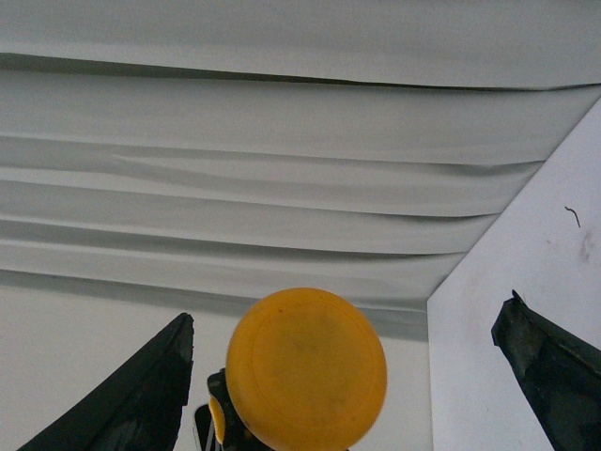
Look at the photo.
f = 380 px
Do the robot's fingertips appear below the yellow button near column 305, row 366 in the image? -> no
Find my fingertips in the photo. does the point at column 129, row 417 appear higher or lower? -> lower
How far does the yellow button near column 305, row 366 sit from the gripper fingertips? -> 2.4 cm
